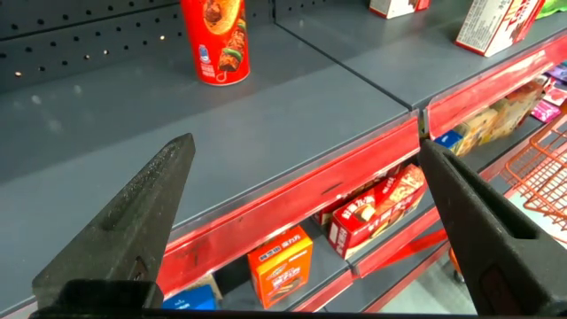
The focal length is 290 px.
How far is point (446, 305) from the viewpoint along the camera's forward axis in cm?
103.0

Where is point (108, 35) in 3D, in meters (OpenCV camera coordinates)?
(-0.223, -0.166, 0.370)

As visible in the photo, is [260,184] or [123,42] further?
[123,42]

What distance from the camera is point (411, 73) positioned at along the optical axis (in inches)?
14.70

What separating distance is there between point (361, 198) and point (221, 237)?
448 mm

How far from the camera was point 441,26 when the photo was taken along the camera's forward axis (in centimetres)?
47.0

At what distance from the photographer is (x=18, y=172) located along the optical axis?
0.264 metres

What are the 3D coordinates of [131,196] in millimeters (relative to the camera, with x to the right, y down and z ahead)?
(-47, 10, 90)

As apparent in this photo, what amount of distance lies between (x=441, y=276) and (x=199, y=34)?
1.186m

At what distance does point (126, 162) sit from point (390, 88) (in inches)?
11.83

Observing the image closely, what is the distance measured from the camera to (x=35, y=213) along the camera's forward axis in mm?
233

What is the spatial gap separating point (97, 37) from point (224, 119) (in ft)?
0.695

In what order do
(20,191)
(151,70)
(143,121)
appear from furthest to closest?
1. (151,70)
2. (143,121)
3. (20,191)

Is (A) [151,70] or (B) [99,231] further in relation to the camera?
(A) [151,70]

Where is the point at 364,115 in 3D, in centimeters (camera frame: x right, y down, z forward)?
(8.8, -5.3, 31.5)

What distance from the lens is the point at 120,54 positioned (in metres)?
0.390

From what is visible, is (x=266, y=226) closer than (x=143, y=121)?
Yes

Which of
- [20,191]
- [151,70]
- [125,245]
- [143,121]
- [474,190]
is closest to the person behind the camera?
[125,245]

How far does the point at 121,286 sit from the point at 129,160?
23.4 centimetres

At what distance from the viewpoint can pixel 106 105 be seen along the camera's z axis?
1.091ft

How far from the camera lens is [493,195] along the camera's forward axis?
0.090m

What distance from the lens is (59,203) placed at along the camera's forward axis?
24.0 centimetres

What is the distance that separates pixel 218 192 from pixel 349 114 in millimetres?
164
